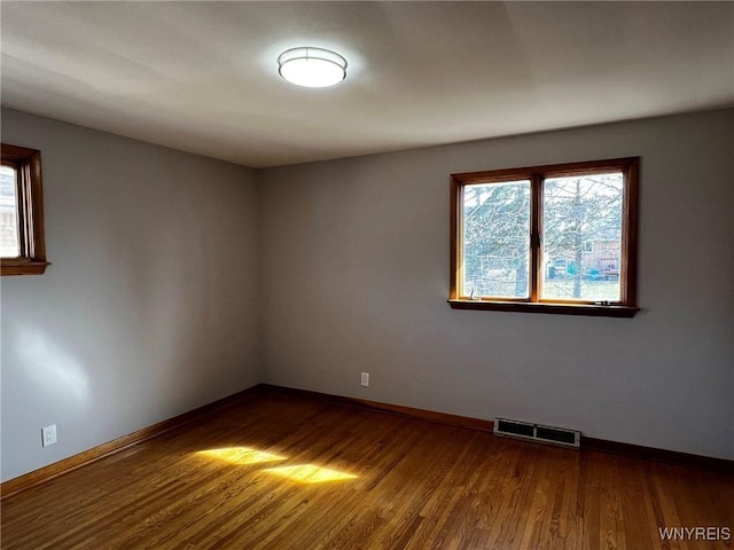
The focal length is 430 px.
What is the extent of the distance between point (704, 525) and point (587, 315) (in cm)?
134

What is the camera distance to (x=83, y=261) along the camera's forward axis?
296 centimetres

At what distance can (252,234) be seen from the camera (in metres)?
4.45

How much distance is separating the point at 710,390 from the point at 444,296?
188 centimetres

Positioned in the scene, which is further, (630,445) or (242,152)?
(242,152)

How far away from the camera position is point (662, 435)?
293cm

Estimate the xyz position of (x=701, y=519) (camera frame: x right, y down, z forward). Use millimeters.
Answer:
(1788, 1310, 2293)

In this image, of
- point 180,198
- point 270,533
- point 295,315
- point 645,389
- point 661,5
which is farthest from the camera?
point 295,315

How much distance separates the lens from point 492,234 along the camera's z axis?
137 inches

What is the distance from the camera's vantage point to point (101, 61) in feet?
6.52

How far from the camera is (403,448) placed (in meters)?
3.19

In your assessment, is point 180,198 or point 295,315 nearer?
point 180,198

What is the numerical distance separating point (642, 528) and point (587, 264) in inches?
66.3

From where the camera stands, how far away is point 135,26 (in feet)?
5.56

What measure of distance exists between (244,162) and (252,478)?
9.28 feet

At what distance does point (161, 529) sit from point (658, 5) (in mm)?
3221

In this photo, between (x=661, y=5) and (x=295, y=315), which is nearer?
(x=661, y=5)

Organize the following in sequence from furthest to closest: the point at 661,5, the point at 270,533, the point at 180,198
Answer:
1. the point at 180,198
2. the point at 270,533
3. the point at 661,5

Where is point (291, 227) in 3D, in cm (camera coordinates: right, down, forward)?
(-76, -48, 434)

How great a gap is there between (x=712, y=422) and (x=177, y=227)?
418 centimetres

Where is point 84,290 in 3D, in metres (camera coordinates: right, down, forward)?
(-1.96, 0.11, 2.97)

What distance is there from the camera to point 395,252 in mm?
3807

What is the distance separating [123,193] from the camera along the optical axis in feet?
10.5
